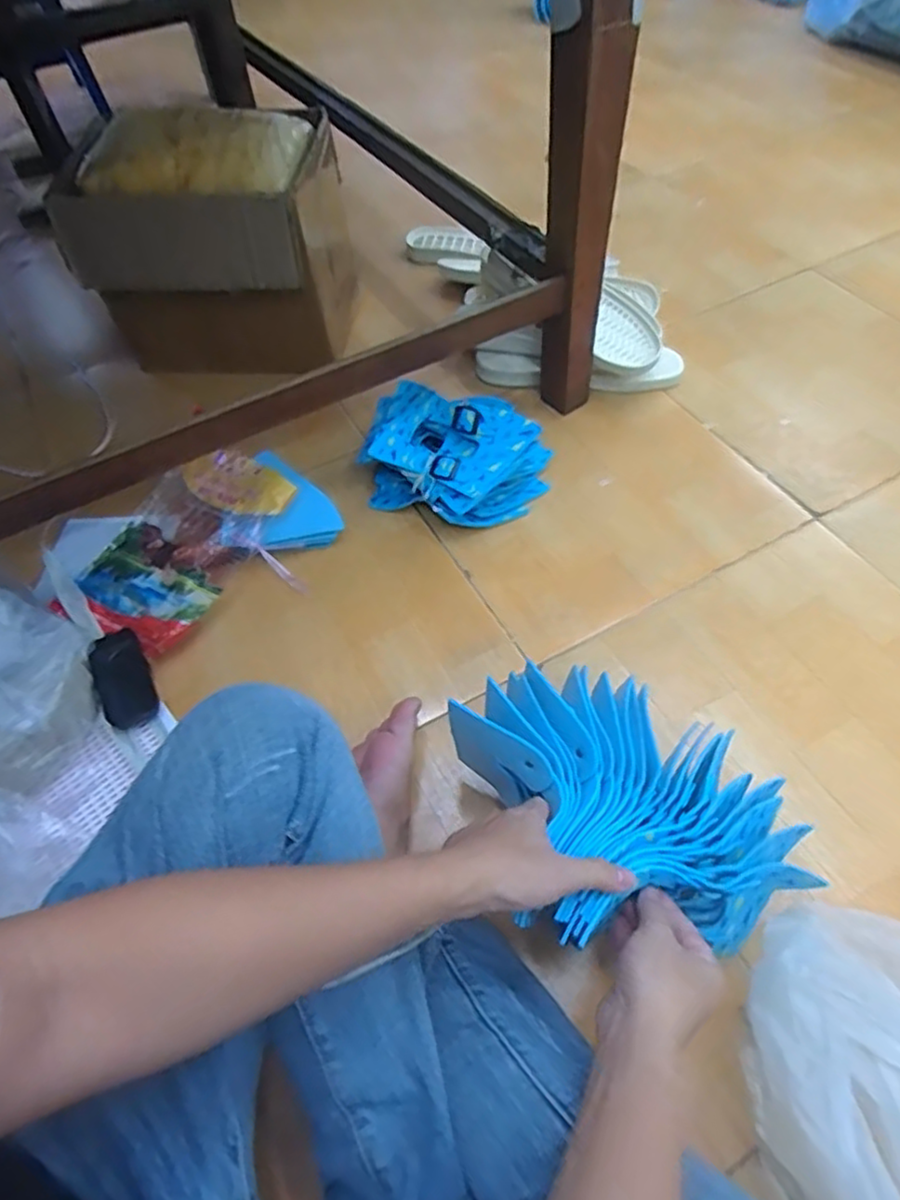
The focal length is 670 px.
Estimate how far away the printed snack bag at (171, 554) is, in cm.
76.9
